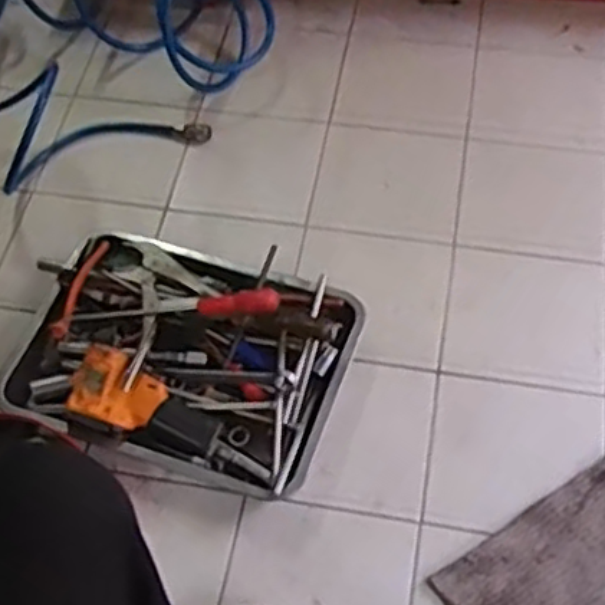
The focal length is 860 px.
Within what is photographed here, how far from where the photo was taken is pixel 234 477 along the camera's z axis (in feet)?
3.137

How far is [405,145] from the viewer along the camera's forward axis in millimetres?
1260

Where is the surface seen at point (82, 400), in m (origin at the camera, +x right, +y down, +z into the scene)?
(-0.245, 0.109, 0.941)

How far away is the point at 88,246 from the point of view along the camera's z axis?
1.085 meters

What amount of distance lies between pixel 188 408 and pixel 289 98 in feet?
1.847

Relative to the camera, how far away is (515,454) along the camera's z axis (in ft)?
3.225

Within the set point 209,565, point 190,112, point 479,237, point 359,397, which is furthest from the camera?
point 190,112

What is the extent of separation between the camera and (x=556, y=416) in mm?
1013

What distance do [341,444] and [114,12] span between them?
85.2 cm

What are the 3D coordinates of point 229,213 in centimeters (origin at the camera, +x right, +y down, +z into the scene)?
(-10.3, -12.2, 121.2)

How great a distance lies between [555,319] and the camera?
109.8cm

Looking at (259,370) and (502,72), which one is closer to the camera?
(259,370)

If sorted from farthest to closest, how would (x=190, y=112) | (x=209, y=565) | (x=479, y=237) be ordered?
1. (x=190, y=112)
2. (x=479, y=237)
3. (x=209, y=565)

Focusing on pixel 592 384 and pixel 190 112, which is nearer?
pixel 592 384

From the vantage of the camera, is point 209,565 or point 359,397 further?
point 359,397

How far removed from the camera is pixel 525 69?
1360 mm

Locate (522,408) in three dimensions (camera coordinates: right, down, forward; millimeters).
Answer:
(259, 127, 1022)

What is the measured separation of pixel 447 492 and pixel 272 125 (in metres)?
0.615

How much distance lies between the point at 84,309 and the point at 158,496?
9.92 inches

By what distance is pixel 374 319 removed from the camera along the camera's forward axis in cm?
106.9

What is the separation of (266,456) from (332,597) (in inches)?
6.86

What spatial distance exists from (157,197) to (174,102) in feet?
0.580

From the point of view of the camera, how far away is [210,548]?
928mm
